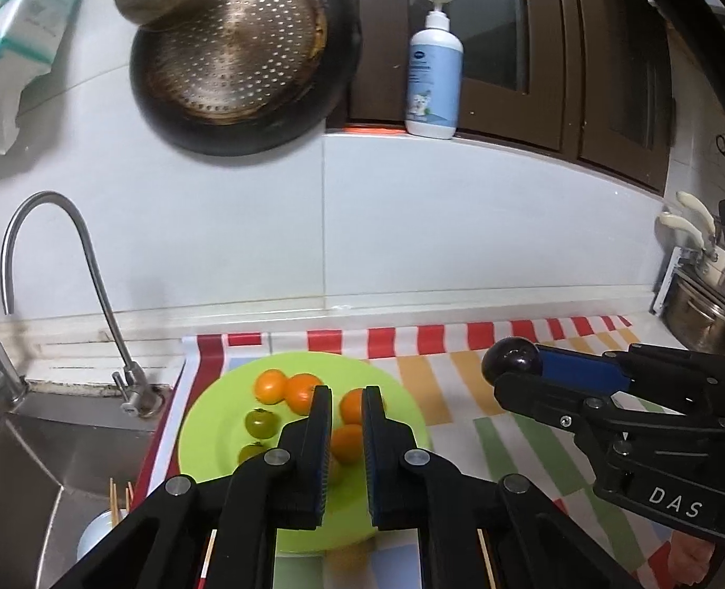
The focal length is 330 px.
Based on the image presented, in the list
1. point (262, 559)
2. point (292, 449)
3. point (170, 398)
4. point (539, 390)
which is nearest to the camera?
point (262, 559)

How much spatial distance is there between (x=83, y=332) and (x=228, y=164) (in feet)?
1.00

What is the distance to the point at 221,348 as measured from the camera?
354mm

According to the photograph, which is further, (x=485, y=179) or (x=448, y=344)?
(x=448, y=344)

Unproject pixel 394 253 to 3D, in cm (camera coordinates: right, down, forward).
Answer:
(3.7, -4.7, 36.9)

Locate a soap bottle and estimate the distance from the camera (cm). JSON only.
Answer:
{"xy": [433, 76], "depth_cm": 28.3}

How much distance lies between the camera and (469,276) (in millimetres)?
404

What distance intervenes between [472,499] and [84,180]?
0.42 meters

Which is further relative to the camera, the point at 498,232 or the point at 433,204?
the point at 498,232

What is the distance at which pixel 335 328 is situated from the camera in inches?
15.01

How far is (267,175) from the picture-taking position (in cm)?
30.0

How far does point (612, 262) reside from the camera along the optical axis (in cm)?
44.6

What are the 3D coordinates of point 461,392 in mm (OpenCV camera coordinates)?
(108, 104, 330)

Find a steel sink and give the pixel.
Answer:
(7,461)

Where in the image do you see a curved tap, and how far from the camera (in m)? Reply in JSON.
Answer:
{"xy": [91, 258], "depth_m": 0.206}

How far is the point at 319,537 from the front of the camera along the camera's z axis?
0.17 m

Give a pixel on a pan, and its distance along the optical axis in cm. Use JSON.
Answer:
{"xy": [244, 55], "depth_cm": 20.3}

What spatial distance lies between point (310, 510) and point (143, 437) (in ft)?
1.01

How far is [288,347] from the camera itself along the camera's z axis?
0.37 m

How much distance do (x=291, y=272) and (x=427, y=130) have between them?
22.1 centimetres

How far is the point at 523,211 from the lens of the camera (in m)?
0.37

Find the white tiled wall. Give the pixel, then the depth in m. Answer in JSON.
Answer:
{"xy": [455, 229], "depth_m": 0.368}
